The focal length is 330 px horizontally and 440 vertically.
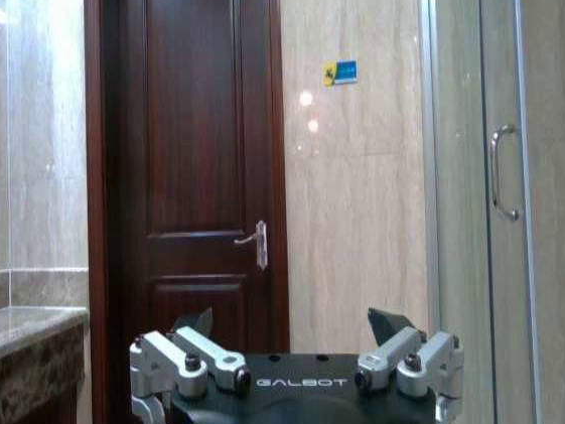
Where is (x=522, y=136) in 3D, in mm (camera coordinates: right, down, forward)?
(508, -120, 699)

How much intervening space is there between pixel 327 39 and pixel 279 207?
0.515 m

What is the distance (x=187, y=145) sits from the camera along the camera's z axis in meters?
1.381

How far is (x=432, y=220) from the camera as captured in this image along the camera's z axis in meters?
1.143

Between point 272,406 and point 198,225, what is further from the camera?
point 198,225

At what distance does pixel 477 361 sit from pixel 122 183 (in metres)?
1.380

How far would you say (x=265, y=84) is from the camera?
1352mm

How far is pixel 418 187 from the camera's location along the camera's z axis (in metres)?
1.182

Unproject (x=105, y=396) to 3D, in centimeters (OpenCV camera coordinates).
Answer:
(-70.7, 55.0, 126.8)

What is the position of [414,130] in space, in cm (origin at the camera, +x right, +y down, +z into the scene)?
(47.8, -22.3, 119.3)

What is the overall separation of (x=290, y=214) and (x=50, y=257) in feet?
3.314

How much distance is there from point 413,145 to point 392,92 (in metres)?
0.167

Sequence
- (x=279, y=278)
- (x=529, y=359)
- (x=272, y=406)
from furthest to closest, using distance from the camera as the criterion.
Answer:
(x=279, y=278) > (x=529, y=359) > (x=272, y=406)

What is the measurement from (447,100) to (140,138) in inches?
47.74

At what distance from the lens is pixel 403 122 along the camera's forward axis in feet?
3.934

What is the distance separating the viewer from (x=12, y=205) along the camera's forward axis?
4.399ft

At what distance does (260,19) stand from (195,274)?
0.846 meters

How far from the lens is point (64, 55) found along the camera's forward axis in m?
1.342

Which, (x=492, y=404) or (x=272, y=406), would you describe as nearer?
(x=272, y=406)

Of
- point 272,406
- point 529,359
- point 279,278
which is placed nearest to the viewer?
point 272,406

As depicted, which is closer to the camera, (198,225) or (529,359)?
(529,359)

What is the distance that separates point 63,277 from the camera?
1.296 m

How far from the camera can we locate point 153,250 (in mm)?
1378
